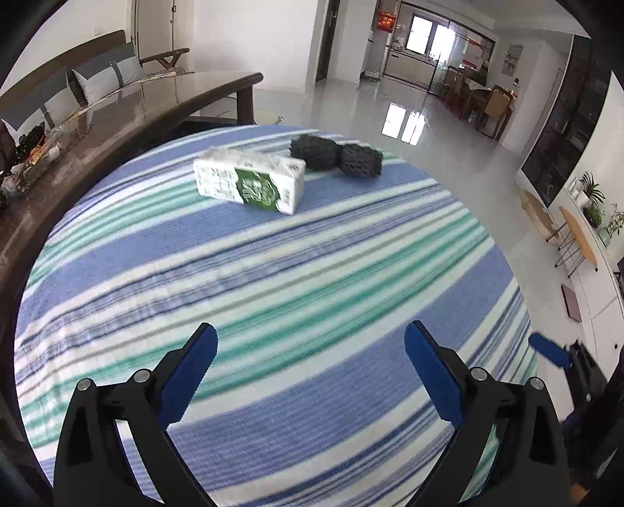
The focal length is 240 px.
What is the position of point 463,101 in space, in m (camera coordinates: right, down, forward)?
(2.455, -2.585, 2.641)

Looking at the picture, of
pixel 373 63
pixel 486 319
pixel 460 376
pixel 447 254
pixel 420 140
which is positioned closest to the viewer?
pixel 460 376

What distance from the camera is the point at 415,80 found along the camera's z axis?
380.1cm

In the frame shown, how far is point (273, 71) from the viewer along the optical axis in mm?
1832

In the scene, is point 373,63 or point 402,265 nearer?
point 402,265

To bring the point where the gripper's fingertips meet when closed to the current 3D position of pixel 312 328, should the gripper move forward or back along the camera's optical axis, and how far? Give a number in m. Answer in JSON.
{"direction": "forward", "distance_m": 0.050}

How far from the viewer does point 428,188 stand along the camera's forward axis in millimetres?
333

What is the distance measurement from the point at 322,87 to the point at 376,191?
2.914 m

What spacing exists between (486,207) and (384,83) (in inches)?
133.55

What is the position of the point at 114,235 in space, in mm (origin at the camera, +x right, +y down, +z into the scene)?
(-228, -30, 205)

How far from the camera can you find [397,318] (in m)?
0.194

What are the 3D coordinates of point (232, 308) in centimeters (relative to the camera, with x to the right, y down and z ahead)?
(-6.4, 3.8, 18.1)

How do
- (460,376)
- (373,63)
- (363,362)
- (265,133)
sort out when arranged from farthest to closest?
(373,63), (265,133), (363,362), (460,376)

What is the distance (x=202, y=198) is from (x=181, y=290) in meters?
0.122

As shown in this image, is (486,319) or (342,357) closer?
(342,357)

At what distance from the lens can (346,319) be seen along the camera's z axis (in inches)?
7.41

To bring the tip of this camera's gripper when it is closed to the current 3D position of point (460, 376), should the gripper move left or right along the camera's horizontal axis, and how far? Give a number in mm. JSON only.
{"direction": "right", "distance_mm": 52}

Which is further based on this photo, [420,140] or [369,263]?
[420,140]

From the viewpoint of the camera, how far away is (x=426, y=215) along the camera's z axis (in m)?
0.288

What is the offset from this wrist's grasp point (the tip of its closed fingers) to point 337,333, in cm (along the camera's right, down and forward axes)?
(2.0, 2.1, 4.9)

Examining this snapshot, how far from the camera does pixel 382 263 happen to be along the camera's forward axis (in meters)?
0.228

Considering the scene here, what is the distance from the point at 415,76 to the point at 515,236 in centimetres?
477.3

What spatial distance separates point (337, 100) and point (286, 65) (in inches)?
25.64

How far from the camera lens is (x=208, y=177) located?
23.2 cm

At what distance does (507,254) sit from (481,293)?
1219 mm

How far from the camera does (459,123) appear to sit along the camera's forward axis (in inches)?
104.79

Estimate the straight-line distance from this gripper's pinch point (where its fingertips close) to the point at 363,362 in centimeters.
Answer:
6.8
